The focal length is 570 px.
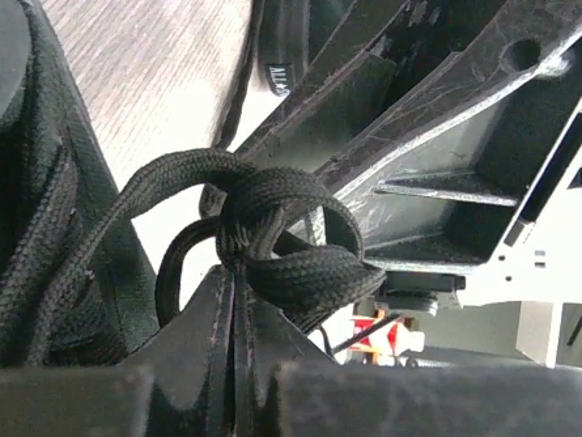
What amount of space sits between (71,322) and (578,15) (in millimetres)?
131

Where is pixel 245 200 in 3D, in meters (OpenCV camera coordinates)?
(-0.010, -0.004, 0.121)

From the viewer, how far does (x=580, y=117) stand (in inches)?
6.67

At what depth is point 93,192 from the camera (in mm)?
114

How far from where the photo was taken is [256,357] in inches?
3.35

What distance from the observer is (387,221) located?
0.528 feet

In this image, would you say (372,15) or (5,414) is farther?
(372,15)

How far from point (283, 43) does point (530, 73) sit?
217mm

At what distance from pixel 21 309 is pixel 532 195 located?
0.507 ft

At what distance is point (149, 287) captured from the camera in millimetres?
145

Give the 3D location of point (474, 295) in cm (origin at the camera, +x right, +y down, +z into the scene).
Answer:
(15.9, 6.7, 51.2)

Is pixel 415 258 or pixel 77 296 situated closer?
pixel 77 296

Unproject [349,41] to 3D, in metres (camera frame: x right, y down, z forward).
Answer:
(0.016, -0.050, 0.159)

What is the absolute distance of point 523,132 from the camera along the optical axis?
0.164 meters

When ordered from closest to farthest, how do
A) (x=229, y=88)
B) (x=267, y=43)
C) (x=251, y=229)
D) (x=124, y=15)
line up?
(x=251, y=229), (x=124, y=15), (x=229, y=88), (x=267, y=43)

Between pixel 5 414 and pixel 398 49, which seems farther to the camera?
pixel 398 49

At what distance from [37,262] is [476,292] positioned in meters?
0.477

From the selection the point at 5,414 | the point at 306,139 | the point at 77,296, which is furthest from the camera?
the point at 306,139

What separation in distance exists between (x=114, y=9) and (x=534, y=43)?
125 millimetres

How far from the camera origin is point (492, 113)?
16.3 cm

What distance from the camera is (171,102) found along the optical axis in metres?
0.230

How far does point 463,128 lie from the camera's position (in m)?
0.158
